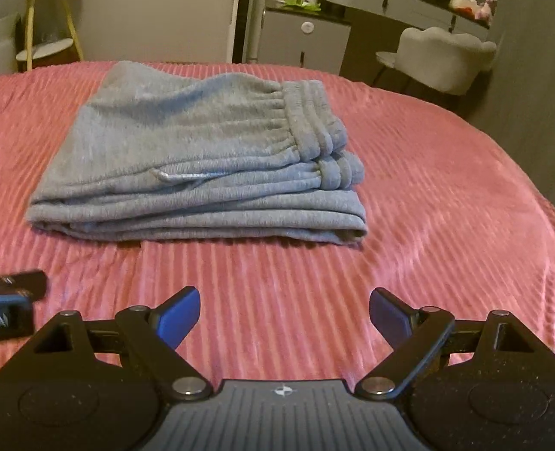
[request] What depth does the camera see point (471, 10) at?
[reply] The depth is 1243 mm.
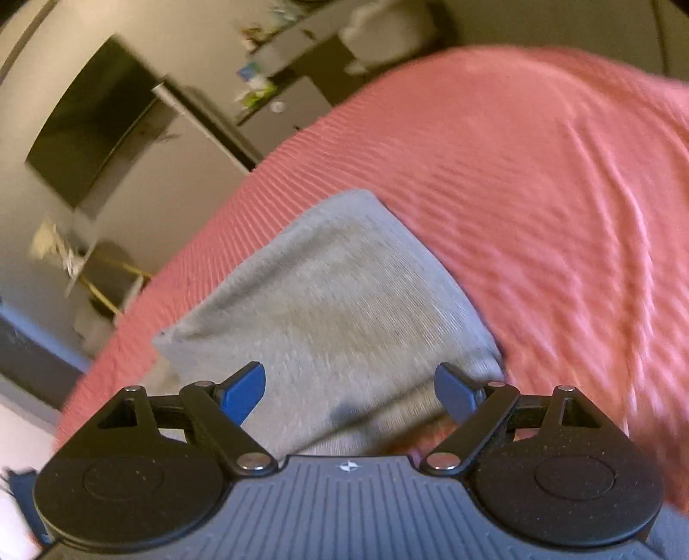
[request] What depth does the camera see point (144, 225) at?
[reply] The depth is 1758 mm.
